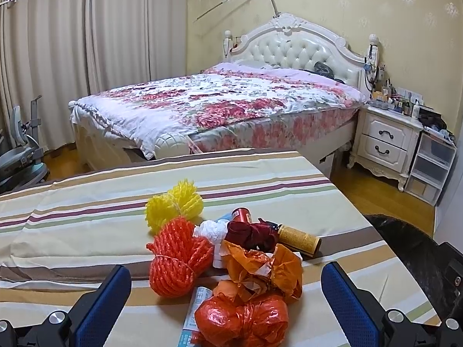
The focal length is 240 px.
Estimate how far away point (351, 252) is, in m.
0.253
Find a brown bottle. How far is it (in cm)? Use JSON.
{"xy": [299, 240], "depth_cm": 25.0}
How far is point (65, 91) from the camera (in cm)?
197.0
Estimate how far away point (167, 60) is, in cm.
267.0
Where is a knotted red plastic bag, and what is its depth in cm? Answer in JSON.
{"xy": [245, 322], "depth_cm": 16.5}
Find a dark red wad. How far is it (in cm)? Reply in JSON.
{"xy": [253, 234], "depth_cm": 23.4}
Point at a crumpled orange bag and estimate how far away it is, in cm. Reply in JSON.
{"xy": [268, 270], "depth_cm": 18.0}
